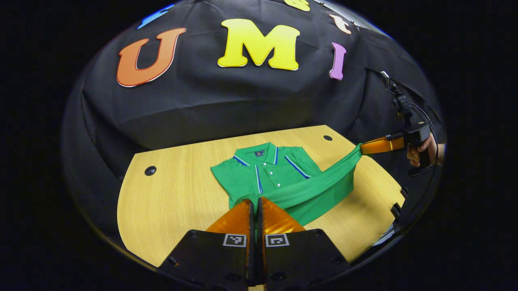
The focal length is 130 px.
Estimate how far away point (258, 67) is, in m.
0.40
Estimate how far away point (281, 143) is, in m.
0.53
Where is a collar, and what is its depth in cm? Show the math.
Pixel: (243, 154)
Endpoints: (234, 154), (277, 153)
Apparent size = √((277 − 234)² + (154 − 153)²) = 43 px
Physical size ≈ 15.3 cm
Distance from the camera = focal length × physical size ÷ apparent size = 130 × 15.3 ÷ 43 = 46.3 cm
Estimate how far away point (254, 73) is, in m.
0.41
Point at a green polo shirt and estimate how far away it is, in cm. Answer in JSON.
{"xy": [274, 172], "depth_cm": 38.5}
